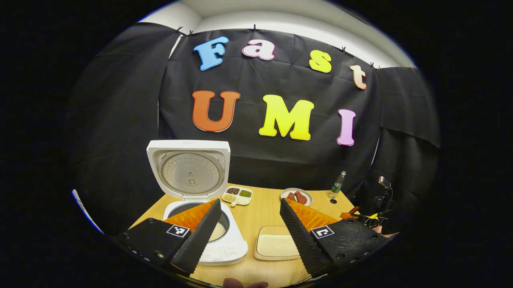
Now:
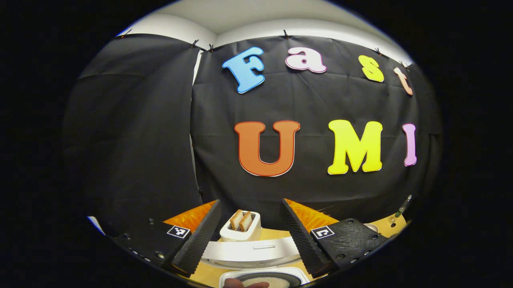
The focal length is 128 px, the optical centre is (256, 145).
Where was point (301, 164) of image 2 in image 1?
[239, 124]
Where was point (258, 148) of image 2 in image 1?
[207, 110]
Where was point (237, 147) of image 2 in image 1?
[192, 109]
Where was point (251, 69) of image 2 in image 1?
[214, 53]
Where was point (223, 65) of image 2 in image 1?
[195, 48]
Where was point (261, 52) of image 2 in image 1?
[227, 41]
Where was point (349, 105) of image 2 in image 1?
[284, 85]
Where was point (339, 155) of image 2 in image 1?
[269, 121]
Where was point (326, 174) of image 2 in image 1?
[258, 134]
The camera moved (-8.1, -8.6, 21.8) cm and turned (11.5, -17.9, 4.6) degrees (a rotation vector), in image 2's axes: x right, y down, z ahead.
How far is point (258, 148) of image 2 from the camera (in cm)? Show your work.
In image 1: (207, 110)
Lens distortion: too large to triangulate
Estimated depth ~ 57.4 cm
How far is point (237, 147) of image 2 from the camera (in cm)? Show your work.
In image 1: (192, 109)
Lens distortion: too large to triangulate
Estimated depth ~ 59.8 cm
